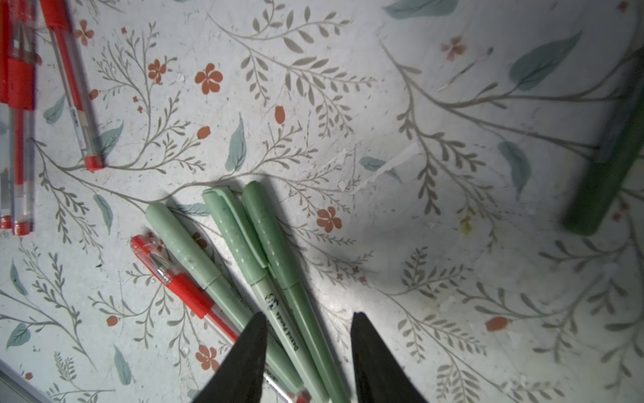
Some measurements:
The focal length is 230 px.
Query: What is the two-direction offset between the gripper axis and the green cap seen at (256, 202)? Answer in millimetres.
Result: 32mm left; 31mm up
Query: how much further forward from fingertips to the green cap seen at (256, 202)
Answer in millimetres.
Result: roughly 46mm
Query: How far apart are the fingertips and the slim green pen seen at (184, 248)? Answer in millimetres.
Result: roughly 90mm
